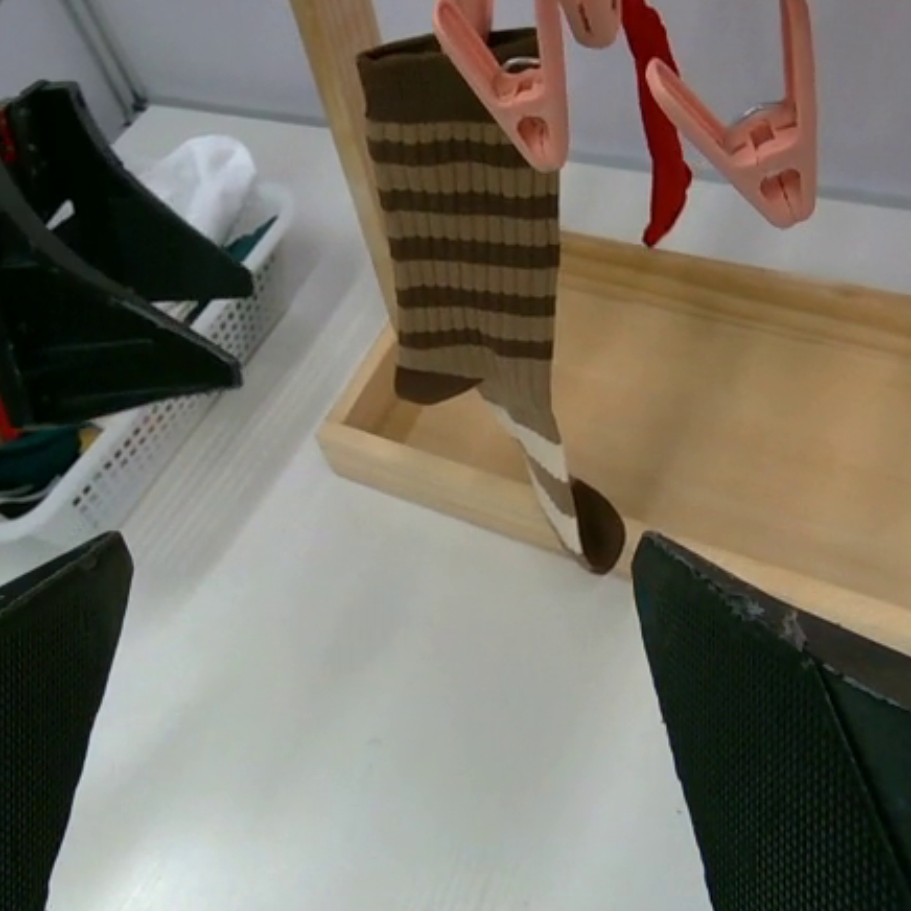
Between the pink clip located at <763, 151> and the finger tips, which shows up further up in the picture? In the picture, the pink clip located at <763, 151> appears further up.
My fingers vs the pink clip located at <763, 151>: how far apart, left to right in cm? 8.9 centimetres right, approximately.
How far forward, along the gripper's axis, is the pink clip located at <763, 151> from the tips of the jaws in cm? It's 9.1 centimetres.
